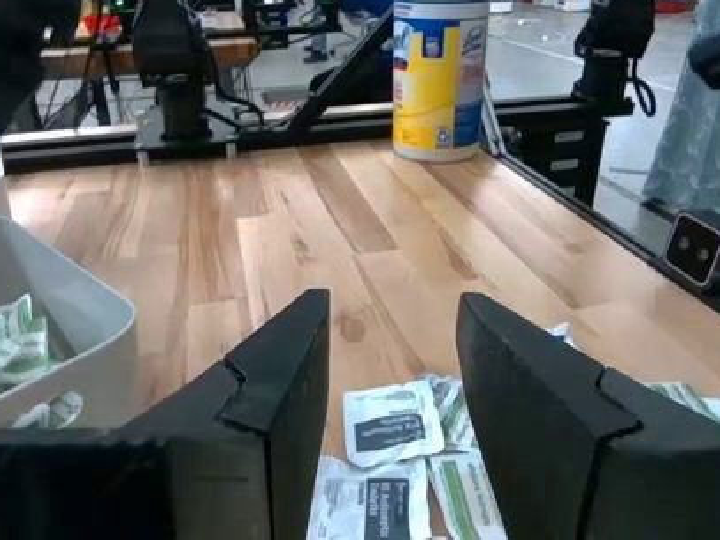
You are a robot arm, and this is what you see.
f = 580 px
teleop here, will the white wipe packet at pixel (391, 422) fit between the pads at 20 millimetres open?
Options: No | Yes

No

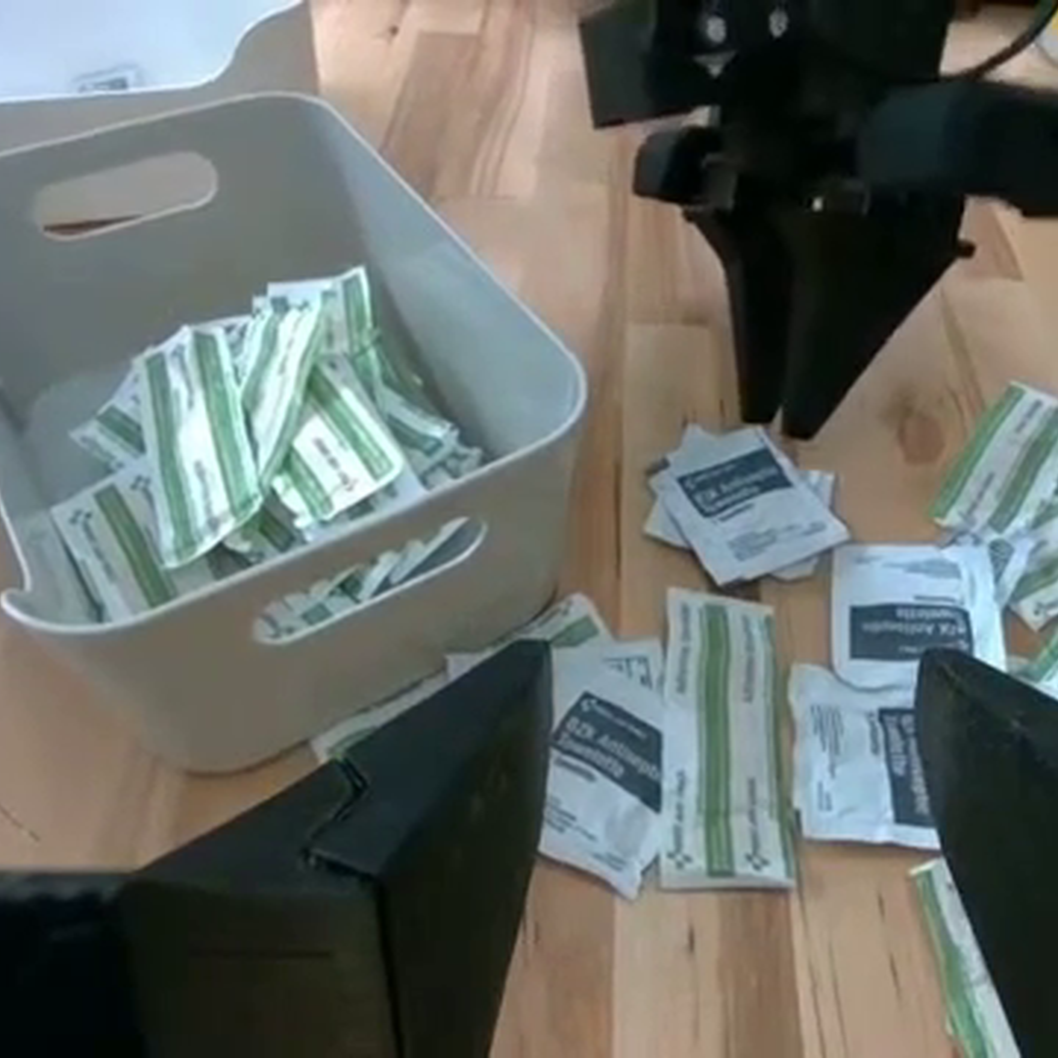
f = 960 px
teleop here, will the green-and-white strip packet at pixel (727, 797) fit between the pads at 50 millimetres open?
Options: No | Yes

Yes

